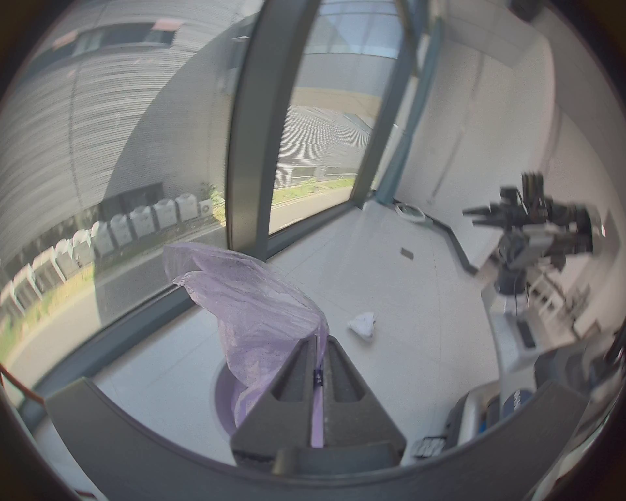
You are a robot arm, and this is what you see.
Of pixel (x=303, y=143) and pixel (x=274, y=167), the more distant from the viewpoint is pixel (x=303, y=143).
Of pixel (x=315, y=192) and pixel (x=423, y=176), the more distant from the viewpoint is pixel (x=423, y=176).
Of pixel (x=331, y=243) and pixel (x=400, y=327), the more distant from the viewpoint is pixel (x=331, y=243).
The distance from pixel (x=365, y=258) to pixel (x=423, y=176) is 75.0 inches.
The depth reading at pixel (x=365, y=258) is 39.8 inches.
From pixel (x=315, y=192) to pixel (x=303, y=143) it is 15.4 inches.
